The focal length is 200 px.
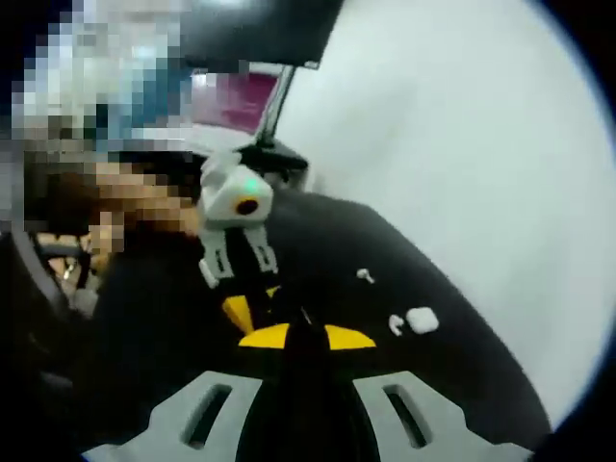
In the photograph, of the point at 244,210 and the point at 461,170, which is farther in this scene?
the point at 461,170

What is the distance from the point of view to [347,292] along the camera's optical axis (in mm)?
296

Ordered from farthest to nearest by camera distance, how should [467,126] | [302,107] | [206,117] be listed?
[302,107]
[206,117]
[467,126]

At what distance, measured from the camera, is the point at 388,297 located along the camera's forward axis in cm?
31.0

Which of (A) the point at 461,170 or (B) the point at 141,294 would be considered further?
(A) the point at 461,170

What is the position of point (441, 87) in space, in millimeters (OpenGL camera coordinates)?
(440, 481, -434)

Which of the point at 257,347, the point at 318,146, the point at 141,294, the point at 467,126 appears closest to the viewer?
the point at 257,347

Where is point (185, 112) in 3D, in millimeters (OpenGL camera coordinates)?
(-429, 419, -522)

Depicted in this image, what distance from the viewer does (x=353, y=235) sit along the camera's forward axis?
484 millimetres

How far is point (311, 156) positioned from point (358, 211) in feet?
2.375

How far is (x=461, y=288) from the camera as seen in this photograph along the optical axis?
41.4cm

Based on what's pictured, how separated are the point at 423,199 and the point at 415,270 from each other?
0.839 feet

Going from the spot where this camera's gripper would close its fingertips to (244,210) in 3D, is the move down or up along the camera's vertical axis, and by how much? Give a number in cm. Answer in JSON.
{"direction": "up", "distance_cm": 7.9}

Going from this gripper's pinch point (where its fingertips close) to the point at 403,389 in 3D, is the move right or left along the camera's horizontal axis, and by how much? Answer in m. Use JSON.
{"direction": "right", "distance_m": 0.019}

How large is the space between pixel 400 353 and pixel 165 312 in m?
0.289

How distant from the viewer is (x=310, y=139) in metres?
1.266

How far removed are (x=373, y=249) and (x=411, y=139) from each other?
1.428 ft

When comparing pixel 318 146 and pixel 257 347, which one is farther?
pixel 318 146

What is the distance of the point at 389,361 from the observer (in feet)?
0.653

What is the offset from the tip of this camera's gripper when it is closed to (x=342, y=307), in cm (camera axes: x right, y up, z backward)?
(3.5, -4.8, -13.7)

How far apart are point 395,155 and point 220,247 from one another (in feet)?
2.216

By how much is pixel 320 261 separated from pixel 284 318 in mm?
171

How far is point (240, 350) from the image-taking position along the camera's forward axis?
0.074 m

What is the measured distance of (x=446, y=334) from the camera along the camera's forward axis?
25.7cm

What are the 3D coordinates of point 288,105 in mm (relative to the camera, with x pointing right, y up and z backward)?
(-203, 1280, -1760)

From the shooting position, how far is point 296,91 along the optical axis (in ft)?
5.156

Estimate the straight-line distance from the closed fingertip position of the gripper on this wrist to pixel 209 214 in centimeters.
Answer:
15.3
